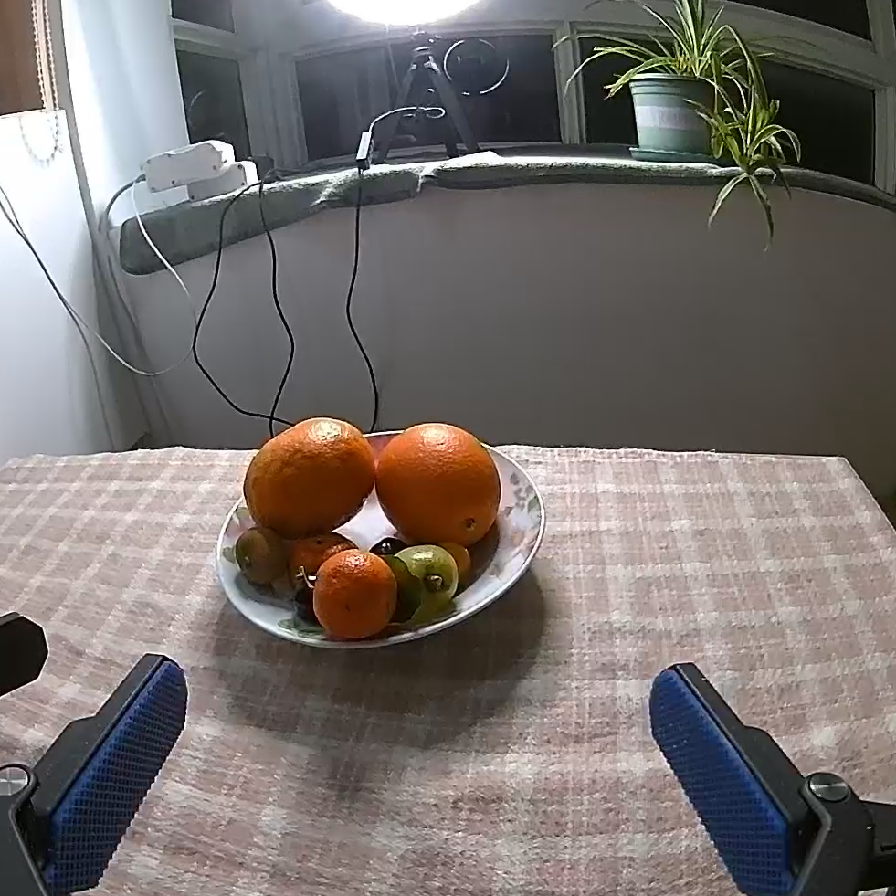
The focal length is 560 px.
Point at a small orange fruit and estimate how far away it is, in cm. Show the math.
Location: (356, 592)
Edges: (355, 549), (355, 638)
Apparent size = 638 − 549 = 89 px
Real size ≈ 3.7 cm
Distance = focal length × real size ÷ apparent size = 560 × 3.7 ÷ 89 = 23.3 cm
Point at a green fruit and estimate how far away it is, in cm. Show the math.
Location: (427, 563)
Edges: (421, 546), (439, 616)
Apparent size = √((439 − 421)² + (616 − 546)²) = 72 px
Real size ≈ 3.2 cm
Distance = focal length × real size ÷ apparent size = 560 × 3.2 ÷ 72 = 24.9 cm
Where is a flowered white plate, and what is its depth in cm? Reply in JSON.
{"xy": [499, 559], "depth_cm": 27.8}
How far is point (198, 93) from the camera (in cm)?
89.1
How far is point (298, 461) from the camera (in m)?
0.275
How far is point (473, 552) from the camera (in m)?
0.295
